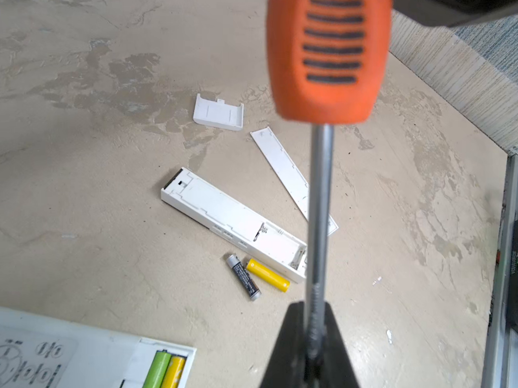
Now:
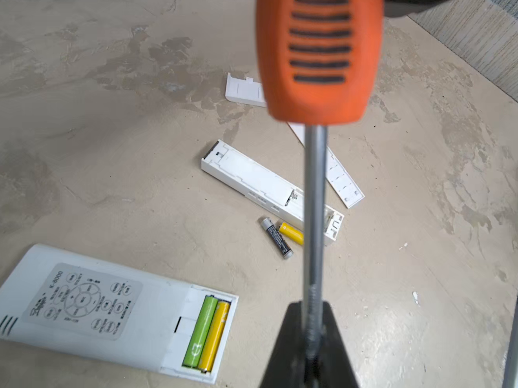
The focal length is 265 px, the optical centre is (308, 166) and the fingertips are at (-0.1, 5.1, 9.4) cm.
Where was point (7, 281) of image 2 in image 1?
out of view
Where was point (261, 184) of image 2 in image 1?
[227, 217]
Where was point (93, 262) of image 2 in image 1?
[16, 317]
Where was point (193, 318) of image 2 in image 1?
[140, 380]
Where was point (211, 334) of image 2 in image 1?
out of view
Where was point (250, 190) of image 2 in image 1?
[216, 224]
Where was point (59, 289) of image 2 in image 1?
out of view
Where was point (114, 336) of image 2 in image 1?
out of view
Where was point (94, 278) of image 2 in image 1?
[15, 337]
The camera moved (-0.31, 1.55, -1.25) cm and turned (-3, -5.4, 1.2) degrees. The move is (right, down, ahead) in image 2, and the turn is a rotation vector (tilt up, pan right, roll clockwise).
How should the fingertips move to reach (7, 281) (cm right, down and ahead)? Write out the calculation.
Same point in image 1: out of view, so can't triangulate
Depth ≈ 17.7 cm
Right of the camera ≈ -20.3 cm
Down from the camera ≈ 7.3 cm
From the fingertips = (right, down, depth) - fingertips = (-20.3, 7.3, 17.7) - (-0.1, 5.1, 9.4) = (-20.2, 2.2, 8.3) cm
Between the fingers? no
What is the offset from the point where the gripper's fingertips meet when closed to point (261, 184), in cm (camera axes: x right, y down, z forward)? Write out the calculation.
Same point in image 1: (227, 217)
Lens distortion: small, but non-square pixels can throw off triangulation
Depth ≈ 26.2 cm
Right of the camera = (x - centre x) · depth / focal length = (261 - 308) · 26.2 / 265 = -4.6 cm
Down from the camera = (y - centre y) · depth / focal length = (184 - 166) · 26.2 / 265 = 1.8 cm
From the fingertips = (right, down, depth) - fingertips = (-4.6, 1.8, 26.2) - (-0.1, 5.1, 9.4) = (-4.5, -3.3, 16.8) cm
Between the fingers? no
